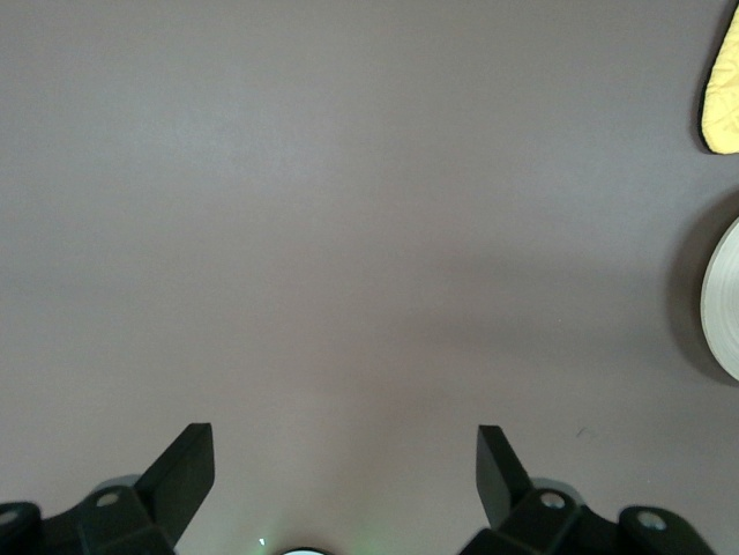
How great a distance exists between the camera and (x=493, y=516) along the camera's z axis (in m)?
0.127

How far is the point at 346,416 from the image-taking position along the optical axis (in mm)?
639

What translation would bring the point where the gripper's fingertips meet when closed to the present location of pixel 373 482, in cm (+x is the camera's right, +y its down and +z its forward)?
(1.1, 23.3, 49.4)

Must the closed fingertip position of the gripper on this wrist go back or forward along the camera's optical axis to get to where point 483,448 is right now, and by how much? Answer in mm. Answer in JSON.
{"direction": "back", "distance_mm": 25}

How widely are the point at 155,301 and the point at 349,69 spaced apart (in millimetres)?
401

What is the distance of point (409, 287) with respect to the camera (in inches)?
23.84

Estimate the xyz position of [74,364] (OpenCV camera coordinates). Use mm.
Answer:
(-422, 116, 627)

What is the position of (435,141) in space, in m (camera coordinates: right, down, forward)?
(0.081, -0.182, 0.577)

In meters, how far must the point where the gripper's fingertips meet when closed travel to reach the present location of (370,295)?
0.446

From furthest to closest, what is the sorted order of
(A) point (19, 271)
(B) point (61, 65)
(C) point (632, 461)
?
1. (C) point (632, 461)
2. (A) point (19, 271)
3. (B) point (61, 65)

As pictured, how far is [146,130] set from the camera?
572 millimetres

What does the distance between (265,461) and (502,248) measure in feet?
1.499

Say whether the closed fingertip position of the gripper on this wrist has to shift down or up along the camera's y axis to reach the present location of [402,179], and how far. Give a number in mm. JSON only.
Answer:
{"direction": "up", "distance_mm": 196}

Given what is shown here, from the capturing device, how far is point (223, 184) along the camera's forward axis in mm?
585

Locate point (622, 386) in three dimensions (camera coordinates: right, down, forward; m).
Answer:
(0.360, 0.150, 0.641)

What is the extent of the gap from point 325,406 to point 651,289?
48.4 cm

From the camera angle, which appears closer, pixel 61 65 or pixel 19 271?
pixel 61 65

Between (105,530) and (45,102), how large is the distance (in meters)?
0.658

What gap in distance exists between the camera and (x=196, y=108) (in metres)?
0.569

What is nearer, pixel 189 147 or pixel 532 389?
pixel 189 147

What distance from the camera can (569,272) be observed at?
0.609 m

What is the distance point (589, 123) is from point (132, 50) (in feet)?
1.934

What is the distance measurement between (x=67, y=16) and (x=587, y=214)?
27.77 inches

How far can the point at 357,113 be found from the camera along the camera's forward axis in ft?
1.871

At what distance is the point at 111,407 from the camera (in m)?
0.638

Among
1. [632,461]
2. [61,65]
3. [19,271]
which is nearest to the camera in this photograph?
[61,65]

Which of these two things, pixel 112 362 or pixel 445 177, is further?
pixel 112 362
